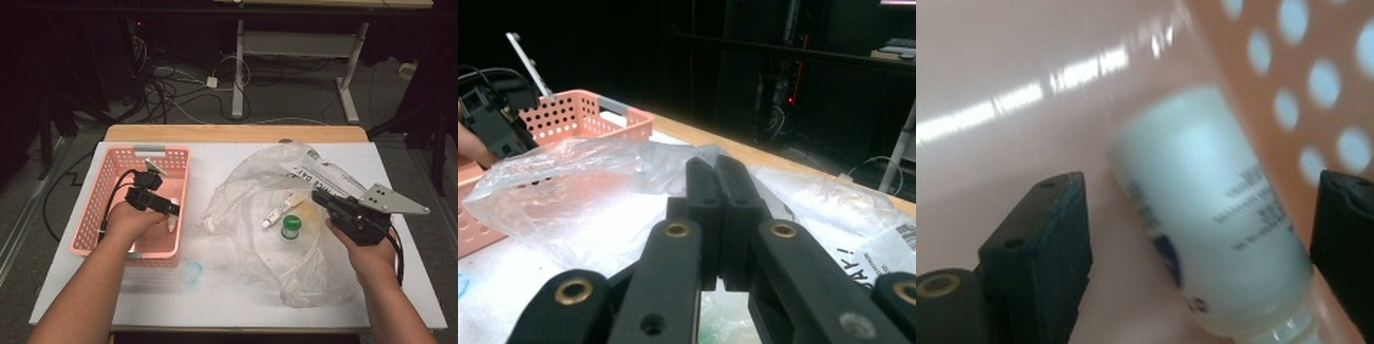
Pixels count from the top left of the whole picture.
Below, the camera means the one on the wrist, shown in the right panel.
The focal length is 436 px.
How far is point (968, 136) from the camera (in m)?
0.108
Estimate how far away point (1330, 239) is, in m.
0.087
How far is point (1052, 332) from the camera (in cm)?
7.8
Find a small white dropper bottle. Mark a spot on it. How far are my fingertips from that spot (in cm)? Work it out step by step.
Where the fingertips would meet: pixel (1199, 213), depth ≈ 10.8 cm
Small white dropper bottle: pixel (1217, 232), depth ≈ 9.3 cm
Forward = object depth - fingertip depth = 9.3 - 10.8 = -1.5 cm
Right of the fingertips ≈ 0.3 cm
Down from the fingertips ≈ 0.5 cm
Straight-line distance = sqrt(forward^2 + right^2 + down^2) = sqrt((-1.5)^2 + 0.3^2 + 0.5^2) = 1.6 cm
